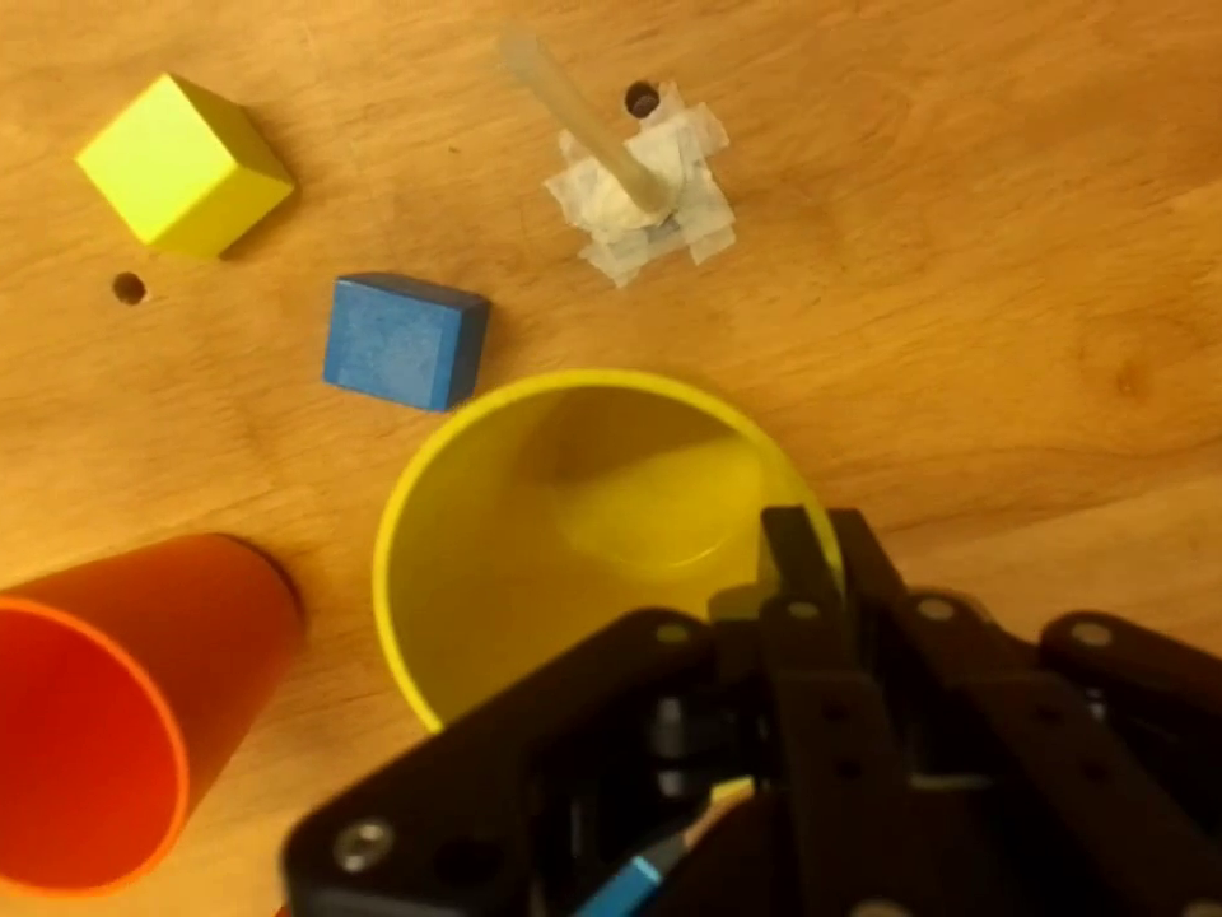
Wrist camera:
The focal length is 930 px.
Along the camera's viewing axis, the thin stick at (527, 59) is 6 inches out.
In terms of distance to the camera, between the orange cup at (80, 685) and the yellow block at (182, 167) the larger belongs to the orange cup.
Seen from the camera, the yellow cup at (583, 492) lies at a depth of 9 inches.
